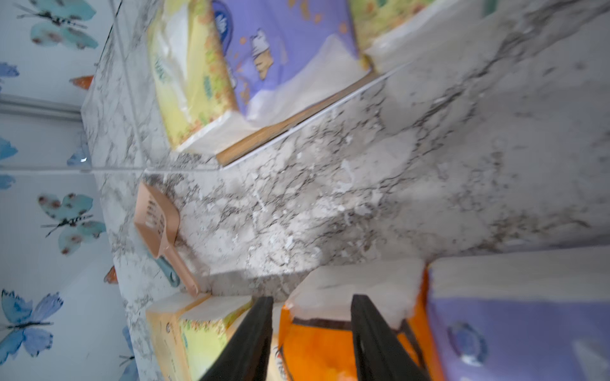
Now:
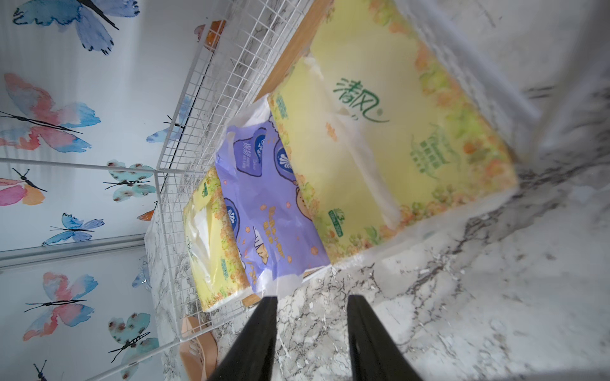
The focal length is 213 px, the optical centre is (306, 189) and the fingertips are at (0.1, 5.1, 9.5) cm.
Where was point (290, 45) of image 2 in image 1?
out of view
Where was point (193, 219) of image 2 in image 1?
[163, 31]
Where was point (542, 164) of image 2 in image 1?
out of view
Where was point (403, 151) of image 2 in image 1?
out of view
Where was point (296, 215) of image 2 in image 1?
out of view
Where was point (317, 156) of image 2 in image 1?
out of view
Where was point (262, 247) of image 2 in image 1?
[263, 55]
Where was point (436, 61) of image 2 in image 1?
out of view
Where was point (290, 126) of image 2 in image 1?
out of view
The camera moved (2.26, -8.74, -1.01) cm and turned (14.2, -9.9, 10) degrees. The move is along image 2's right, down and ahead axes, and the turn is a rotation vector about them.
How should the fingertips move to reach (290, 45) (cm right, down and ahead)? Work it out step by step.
Same point in image 1: out of view, so can't triangulate
Depth by eye ≈ 20.9 cm
Right of the camera ≈ -1.6 cm
Down from the camera ≈ -13.2 cm
From the fingertips = (right, down, depth) − fingertips = (-1.6, -13.2, 20.9) − (0.1, 5.1, 9.5) = (-1.7, -18.3, 11.4) cm
Between the fingers? no
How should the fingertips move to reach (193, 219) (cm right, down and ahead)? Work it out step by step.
Same point in image 1: (163, 31)
Lens distortion: small, but non-square pixels can throw off triangulation
Depth by eye ≈ 23.4 cm
Right of the camera ≈ -12.5 cm
Down from the camera ≈ 3.1 cm
From the fingertips = (right, down, depth) − fingertips = (-12.5, 3.1, 23.4) − (0.1, 5.1, 9.5) = (-12.6, -2.0, 13.9) cm
Between the fingers? no
